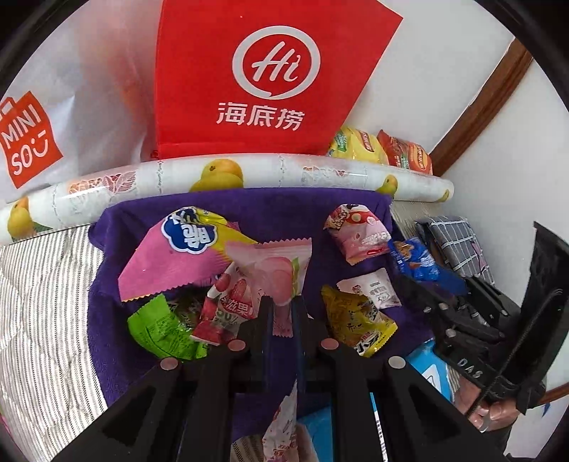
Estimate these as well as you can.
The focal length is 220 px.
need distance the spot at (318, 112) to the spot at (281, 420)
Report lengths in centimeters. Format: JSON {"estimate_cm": 28.0}
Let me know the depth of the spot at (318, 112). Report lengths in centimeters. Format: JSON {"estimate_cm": 21.4}
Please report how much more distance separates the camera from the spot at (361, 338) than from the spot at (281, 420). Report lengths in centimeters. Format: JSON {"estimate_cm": 7.3}
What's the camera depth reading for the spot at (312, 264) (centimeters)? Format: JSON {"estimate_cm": 22.6}
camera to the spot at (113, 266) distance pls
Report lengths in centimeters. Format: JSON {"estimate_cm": 13.0}
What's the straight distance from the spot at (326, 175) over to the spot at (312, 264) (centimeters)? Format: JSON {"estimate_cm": 10.4}
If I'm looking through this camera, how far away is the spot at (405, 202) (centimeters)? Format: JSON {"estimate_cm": 37.3}
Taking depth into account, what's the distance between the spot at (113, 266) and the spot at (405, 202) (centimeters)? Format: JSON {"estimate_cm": 45.7}
